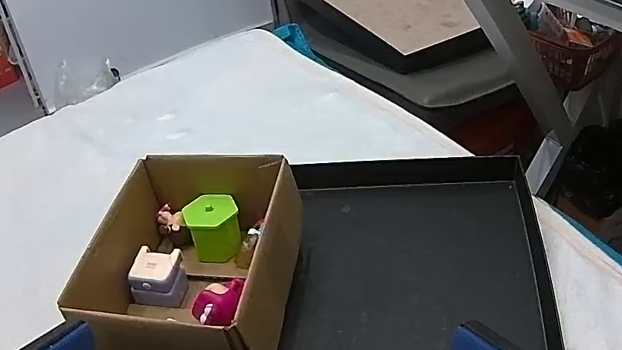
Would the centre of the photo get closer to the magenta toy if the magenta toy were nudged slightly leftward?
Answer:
no
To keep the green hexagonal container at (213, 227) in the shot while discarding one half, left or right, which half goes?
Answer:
right
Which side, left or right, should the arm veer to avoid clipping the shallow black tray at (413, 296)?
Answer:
left
